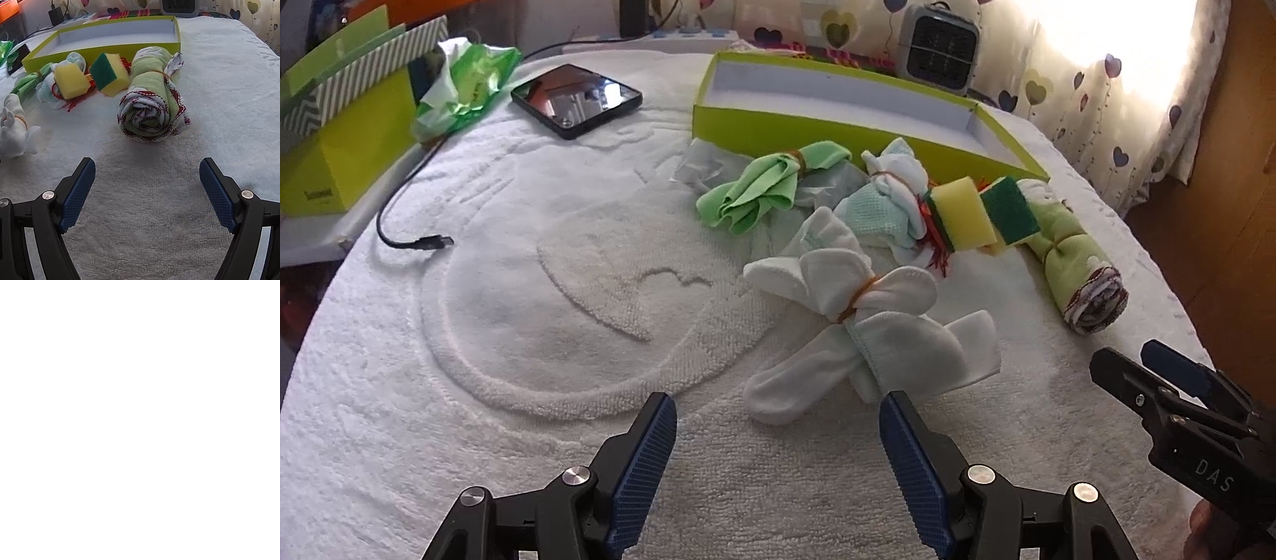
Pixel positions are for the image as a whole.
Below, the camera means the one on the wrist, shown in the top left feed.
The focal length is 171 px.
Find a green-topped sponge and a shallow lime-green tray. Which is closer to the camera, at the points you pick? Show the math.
Green-topped sponge: at (109, 73), depth ≈ 16.8 cm
Shallow lime-green tray: at (103, 48), depth ≈ 21.8 cm
Compare the depths: 16.8 < 21.8
Answer: green-topped sponge
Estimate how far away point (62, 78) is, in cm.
16.9
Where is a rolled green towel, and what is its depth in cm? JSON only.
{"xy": [153, 99], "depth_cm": 12.3}
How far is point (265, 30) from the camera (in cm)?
51.1
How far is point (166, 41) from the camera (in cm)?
28.4
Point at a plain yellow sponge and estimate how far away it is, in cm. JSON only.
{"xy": [71, 81], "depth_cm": 17.1}
